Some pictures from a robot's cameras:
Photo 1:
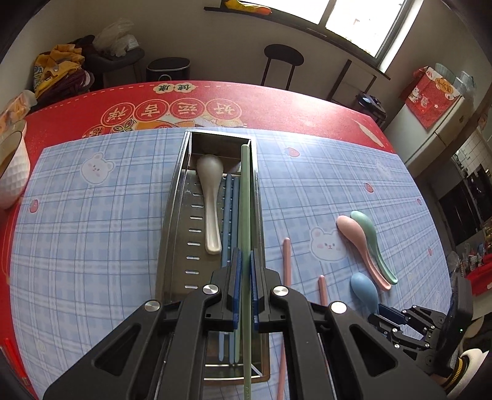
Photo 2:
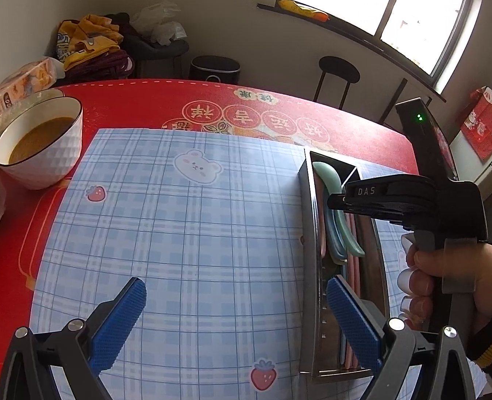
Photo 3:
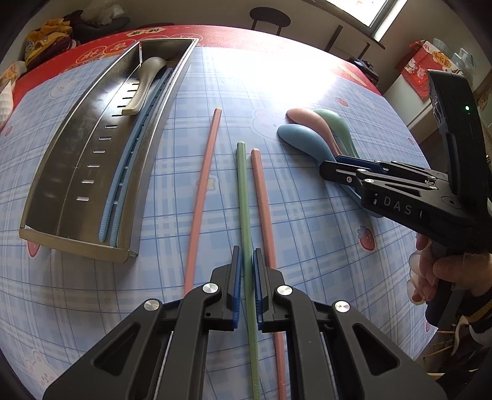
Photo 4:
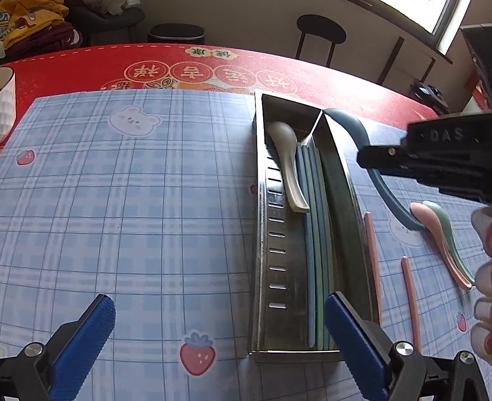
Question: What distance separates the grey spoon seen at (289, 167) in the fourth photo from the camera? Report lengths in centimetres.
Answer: Somewhere near 27.5 cm.

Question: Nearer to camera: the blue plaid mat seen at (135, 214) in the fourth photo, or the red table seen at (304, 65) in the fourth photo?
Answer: the blue plaid mat

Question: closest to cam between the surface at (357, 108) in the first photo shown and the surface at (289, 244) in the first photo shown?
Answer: That would be the surface at (289, 244) in the first photo shown.

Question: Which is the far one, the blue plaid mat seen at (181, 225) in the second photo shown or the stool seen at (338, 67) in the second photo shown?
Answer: The stool is further.

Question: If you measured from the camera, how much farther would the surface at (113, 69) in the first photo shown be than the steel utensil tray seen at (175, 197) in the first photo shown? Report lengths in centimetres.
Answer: By about 34.1 cm.

